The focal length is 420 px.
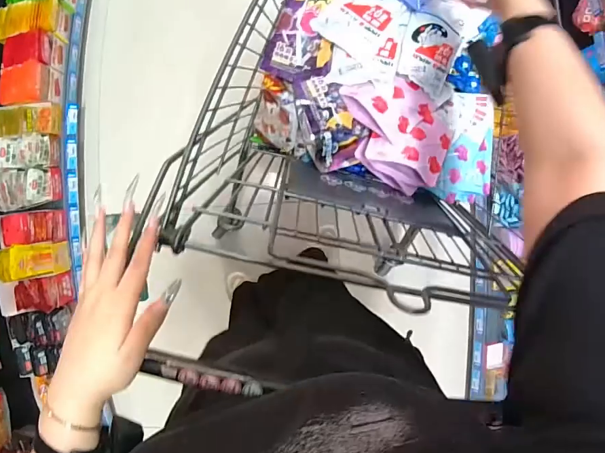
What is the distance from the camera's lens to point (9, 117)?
3.403 feet

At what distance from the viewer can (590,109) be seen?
0.815 feet

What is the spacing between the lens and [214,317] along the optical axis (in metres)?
1.315

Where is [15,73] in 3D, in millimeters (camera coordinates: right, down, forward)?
(-855, -446, 951)

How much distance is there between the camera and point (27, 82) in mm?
974

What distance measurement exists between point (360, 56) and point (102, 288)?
0.516 meters

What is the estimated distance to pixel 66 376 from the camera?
291 millimetres

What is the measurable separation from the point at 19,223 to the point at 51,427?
101.7cm

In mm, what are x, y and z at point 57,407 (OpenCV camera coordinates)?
(-209, 149, 282)

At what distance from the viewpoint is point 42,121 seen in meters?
1.096

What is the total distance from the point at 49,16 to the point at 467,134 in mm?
1214

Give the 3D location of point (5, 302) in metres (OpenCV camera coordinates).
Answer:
(-0.869, 0.213, 0.974)

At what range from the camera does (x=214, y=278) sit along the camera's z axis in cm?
127.9

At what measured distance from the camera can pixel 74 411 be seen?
28.5cm

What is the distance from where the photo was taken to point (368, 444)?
0.213 metres
